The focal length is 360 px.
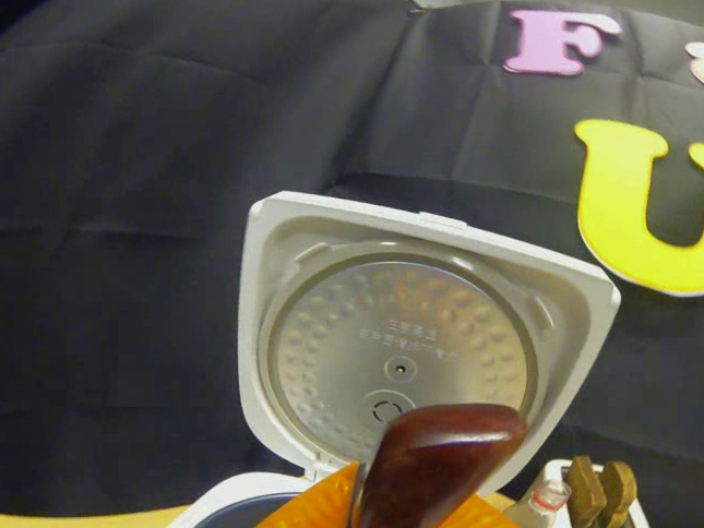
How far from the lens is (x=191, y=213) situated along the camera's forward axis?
0.795 metres

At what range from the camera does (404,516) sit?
0.059 meters

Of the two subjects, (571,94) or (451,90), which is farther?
(451,90)

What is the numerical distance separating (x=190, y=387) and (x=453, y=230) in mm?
886

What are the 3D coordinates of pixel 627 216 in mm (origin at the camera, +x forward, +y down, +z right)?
(410, -102, 405)

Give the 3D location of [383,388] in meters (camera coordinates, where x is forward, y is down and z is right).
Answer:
(0.200, 0.085, 0.019)

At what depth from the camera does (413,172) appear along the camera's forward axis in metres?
0.725

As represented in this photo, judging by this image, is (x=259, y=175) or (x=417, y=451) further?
(x=259, y=175)

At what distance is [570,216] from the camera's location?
477 millimetres

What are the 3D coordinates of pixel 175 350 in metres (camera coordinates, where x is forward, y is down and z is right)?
(0.793, 0.230, -0.454)

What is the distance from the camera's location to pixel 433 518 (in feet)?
0.192

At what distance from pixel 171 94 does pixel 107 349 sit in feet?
2.395

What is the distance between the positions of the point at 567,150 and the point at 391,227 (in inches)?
20.29

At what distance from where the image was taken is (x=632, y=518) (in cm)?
15.5

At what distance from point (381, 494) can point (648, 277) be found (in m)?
0.522

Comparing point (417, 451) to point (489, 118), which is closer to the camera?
point (417, 451)

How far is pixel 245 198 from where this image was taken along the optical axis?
845 mm

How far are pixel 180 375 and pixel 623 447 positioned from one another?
969 millimetres

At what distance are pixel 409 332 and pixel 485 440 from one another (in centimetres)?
13.5

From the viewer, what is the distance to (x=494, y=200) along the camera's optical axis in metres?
0.569

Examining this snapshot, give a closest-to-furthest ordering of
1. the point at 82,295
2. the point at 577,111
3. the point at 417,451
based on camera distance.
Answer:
the point at 417,451
the point at 577,111
the point at 82,295

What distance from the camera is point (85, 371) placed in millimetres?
668

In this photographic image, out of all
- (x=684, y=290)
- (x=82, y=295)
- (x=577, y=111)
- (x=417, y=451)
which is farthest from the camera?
(x=82, y=295)
